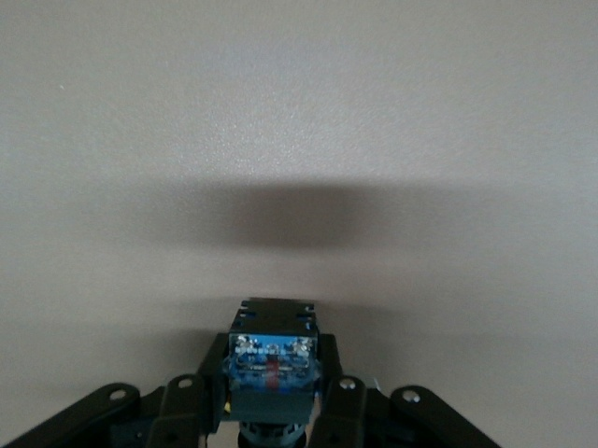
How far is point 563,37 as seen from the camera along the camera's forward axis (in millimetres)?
148

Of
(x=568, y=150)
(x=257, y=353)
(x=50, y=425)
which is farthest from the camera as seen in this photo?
(x=568, y=150)

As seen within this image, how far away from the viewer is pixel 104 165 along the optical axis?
158 mm

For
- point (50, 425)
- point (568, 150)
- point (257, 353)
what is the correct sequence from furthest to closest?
point (568, 150)
point (257, 353)
point (50, 425)

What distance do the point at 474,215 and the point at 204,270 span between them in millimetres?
122

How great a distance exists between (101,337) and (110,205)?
0.062 metres

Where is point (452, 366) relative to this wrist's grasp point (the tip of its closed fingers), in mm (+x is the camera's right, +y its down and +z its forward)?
(81, 5, 2)

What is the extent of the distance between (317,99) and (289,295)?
0.087m

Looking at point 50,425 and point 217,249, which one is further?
point 217,249

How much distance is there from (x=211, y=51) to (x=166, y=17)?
0.023 m

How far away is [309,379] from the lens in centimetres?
13.3

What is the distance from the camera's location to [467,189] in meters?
0.156

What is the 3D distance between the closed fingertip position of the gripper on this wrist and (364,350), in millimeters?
40

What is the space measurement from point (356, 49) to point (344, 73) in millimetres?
11

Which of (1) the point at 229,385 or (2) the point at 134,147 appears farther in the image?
(2) the point at 134,147

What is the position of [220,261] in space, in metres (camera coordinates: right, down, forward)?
(-0.036, 0.016, 0.162)

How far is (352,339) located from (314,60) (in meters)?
0.124

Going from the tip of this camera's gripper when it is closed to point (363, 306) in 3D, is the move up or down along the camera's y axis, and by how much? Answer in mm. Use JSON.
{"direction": "up", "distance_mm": 23}

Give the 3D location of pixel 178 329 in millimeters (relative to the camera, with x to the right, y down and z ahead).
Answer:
(-57, 48, 167)

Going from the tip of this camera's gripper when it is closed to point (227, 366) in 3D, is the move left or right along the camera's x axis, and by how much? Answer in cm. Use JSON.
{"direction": "left", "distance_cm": 1.8}

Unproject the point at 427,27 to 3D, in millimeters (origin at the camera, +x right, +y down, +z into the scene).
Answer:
(52, -82, 149)

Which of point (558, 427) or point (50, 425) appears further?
point (558, 427)

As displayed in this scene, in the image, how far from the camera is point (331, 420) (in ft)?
0.306

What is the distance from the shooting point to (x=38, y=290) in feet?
0.544

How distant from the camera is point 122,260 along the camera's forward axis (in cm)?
16.3

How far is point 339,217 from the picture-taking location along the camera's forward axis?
0.159 m

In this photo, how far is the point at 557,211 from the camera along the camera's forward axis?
0.157 m
